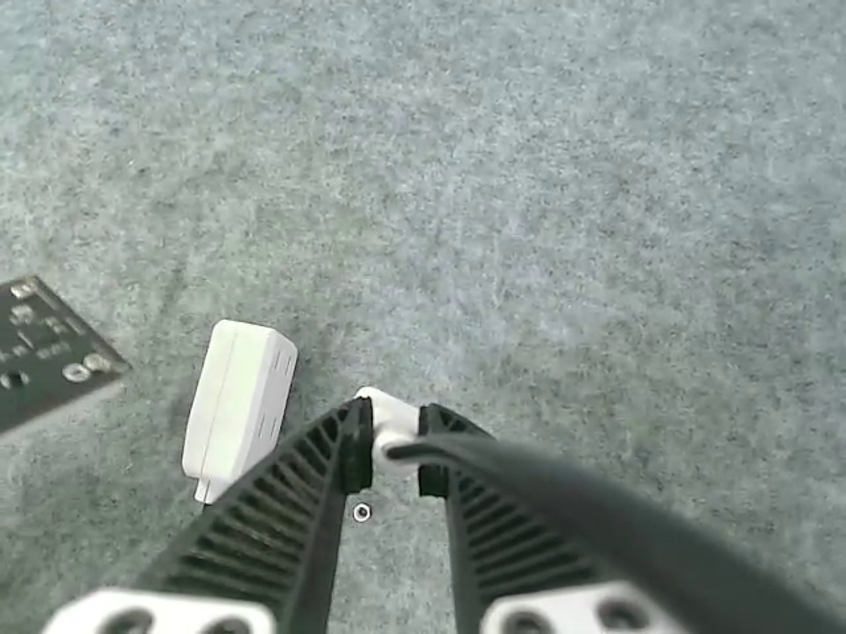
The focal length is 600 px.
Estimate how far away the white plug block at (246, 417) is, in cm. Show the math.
Actual span ≈ 3.0 cm
Opposite edges: (193, 403), (280, 427)
Span in pixels = √((280 - 193)² + (427 - 403)²) = 90 px
Depth = focal length × actual span / span in pixels = 600 × 3.0 / 90 = 20.0 cm
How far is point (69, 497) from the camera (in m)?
0.212
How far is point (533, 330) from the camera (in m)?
0.216
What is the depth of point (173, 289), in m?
0.232
